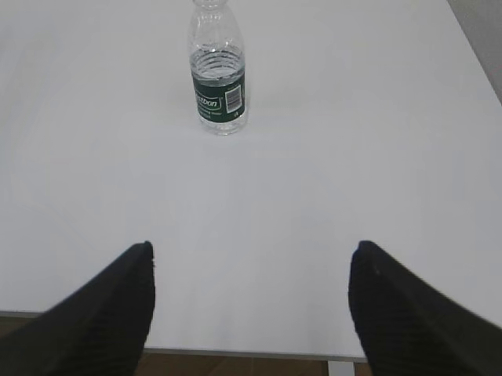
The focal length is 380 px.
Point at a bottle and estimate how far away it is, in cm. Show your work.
Position in the image: (217, 71)
Edges: (189, 68), (244, 66)
Span in pixels = √((244 - 189)² + (68 - 66)²) = 55 px
Actual span ≈ 5.7 cm
Depth = focal length × actual span / span in pixels = 380 × 5.7 / 55 = 39.4 cm
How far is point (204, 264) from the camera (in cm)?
36.2
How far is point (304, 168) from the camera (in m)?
0.430
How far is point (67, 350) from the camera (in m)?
0.066
